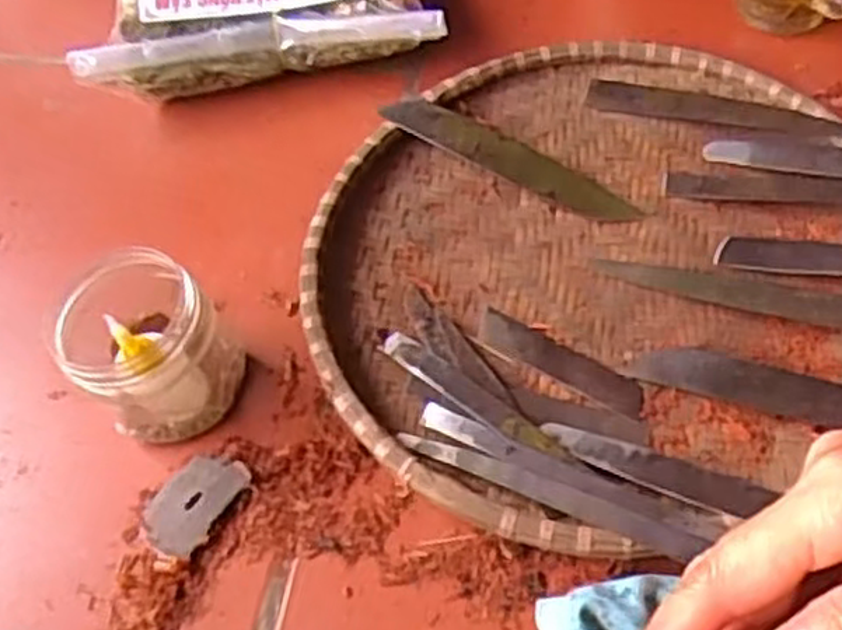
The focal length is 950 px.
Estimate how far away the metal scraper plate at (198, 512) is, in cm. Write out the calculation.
Edges: (230, 458), (155, 552)
Actual size ≈ 6.1 cm
Size in pixels = √((230 - 155)² + (552 - 458)²) = 120 px
Distance = focal length · actual size / size in pixels = 950 · 6.1 / 120 = 48.3 cm
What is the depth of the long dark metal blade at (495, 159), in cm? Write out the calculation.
Edges: (391, 103), (636, 219)
Actual size ≈ 17.0 cm
Size in pixels = √((636 - 391)² + (219 - 103)²) = 271 px
Distance = focal length · actual size / size in pixels = 950 · 17.0 / 271 = 59.6 cm
